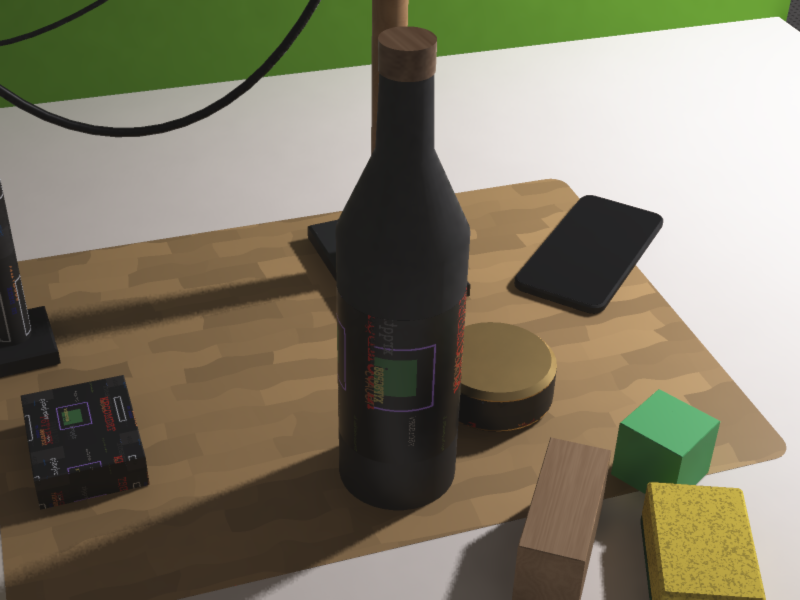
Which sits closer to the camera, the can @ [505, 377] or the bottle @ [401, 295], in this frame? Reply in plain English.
It looks like the bottle is nearer.
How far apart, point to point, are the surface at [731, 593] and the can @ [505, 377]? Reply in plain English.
Around 214 mm, point to point.
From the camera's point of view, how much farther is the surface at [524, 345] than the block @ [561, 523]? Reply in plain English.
Roughly 157 mm.
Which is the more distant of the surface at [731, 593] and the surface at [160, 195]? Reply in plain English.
The more distant is the surface at [160, 195].
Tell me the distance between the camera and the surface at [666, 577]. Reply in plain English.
About 673 mm.
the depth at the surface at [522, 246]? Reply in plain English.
Estimated at 1001 mm.
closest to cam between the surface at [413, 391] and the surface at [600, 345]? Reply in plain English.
The surface at [413, 391] is closer.
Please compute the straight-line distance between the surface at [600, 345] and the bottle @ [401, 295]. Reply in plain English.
They're about 283 mm apart.
